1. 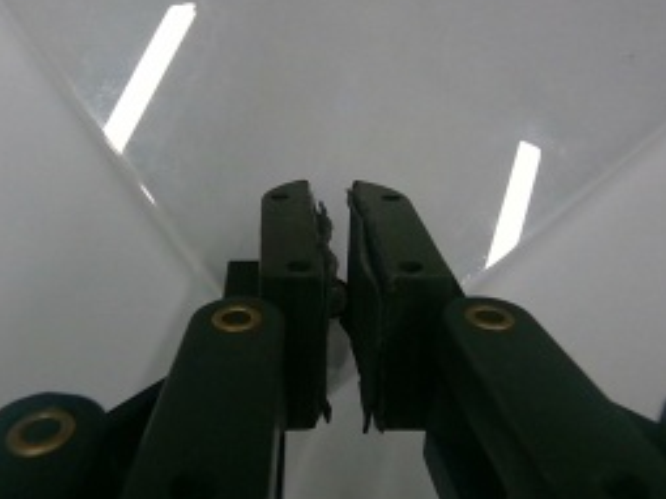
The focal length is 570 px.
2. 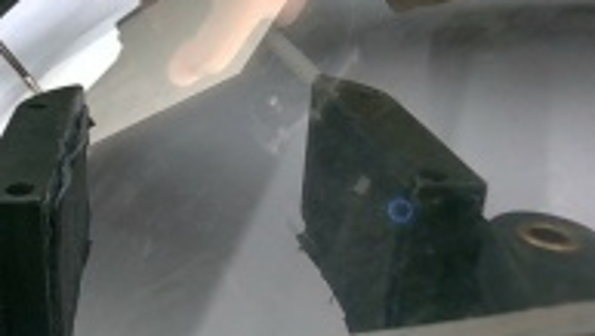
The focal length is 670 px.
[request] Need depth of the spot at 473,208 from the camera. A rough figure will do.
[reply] approximately 81 millimetres
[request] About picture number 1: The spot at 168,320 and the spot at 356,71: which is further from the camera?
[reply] the spot at 356,71
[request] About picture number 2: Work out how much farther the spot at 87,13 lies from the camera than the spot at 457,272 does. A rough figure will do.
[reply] approximately 367 millimetres
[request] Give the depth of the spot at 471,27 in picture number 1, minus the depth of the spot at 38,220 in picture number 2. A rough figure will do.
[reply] 66 millimetres
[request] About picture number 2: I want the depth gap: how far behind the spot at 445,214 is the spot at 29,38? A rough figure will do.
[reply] approximately 348 millimetres
